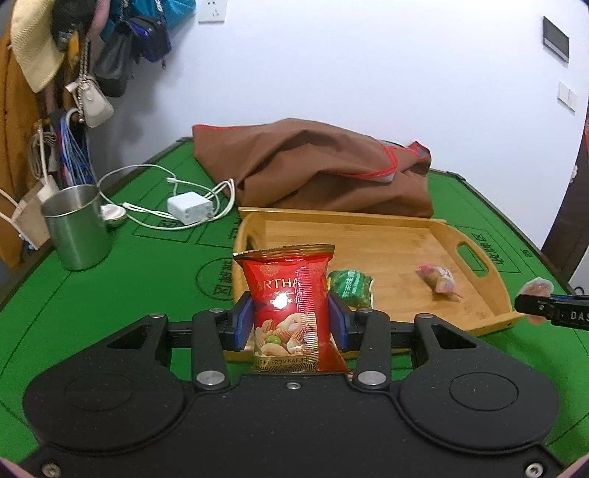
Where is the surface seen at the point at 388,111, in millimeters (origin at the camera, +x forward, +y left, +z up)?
(788, -308, 390)

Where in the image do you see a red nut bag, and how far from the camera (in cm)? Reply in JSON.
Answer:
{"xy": [289, 294], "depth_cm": 13.5}

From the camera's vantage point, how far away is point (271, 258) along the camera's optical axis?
0.467 feet

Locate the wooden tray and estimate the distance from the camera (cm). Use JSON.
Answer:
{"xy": [368, 235], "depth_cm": 41.8}

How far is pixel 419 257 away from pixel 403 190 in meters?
0.120

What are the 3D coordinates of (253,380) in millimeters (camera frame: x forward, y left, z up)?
(60, 10, -36)

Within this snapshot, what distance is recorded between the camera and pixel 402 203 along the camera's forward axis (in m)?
0.442

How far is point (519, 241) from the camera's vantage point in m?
0.501

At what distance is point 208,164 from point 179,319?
41.8 centimetres

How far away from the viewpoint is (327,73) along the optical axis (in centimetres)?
74.0

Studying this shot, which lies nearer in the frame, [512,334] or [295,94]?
[512,334]

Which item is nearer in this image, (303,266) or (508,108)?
(303,266)

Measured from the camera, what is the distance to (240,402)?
5.2 centimetres

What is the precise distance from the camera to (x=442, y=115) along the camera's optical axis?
2.542 feet

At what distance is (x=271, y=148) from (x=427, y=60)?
681 millimetres

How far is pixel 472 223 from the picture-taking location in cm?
54.5

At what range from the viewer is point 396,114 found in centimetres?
79.2

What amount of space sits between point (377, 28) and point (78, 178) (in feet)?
3.219

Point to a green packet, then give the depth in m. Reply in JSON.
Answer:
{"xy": [350, 287], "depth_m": 0.282}

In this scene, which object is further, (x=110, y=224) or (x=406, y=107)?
(x=406, y=107)

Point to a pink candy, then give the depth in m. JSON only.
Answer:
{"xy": [440, 281], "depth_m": 0.300}
